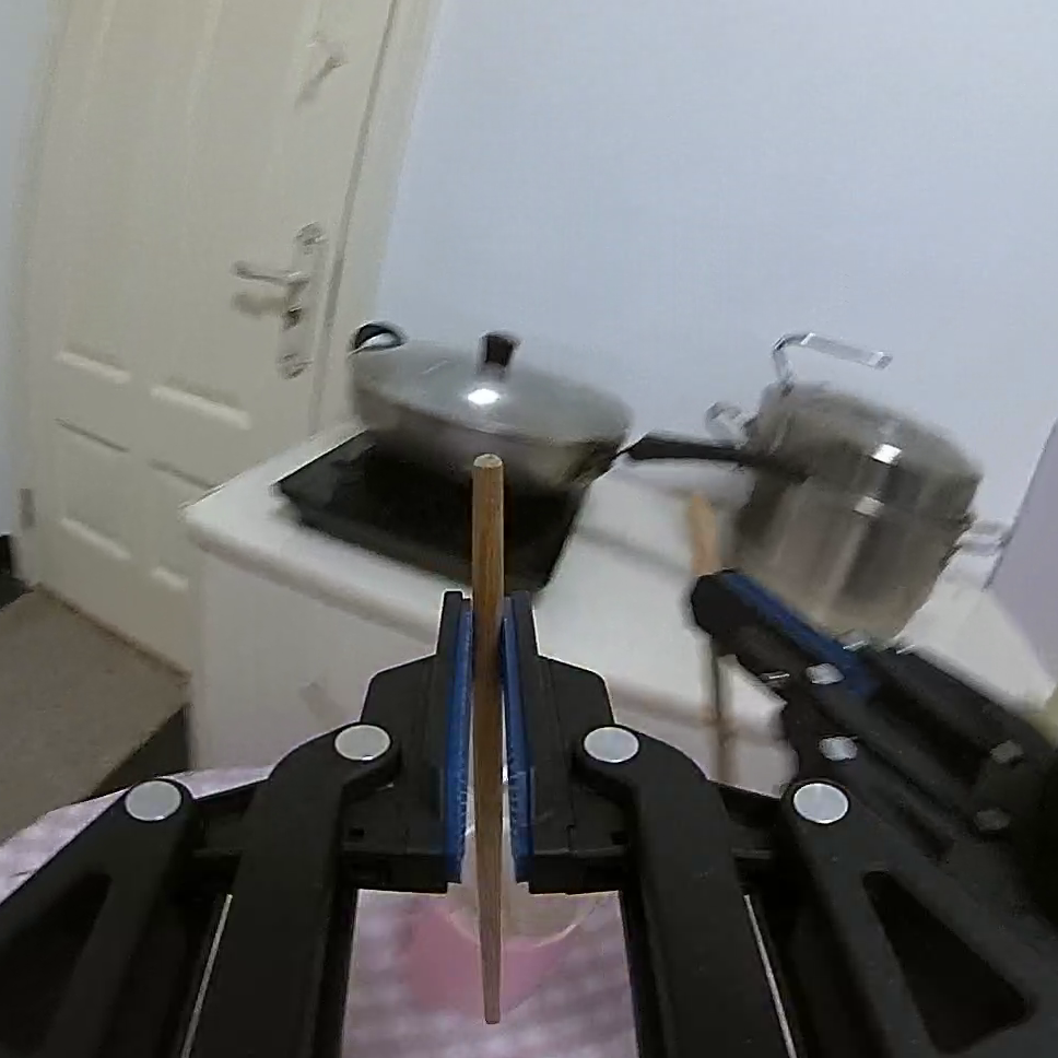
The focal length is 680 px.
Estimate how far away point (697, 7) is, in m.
0.778
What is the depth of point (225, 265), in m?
1.081
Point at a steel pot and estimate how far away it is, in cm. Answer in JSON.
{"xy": [430, 404], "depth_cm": 63.6}
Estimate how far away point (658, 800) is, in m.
0.068
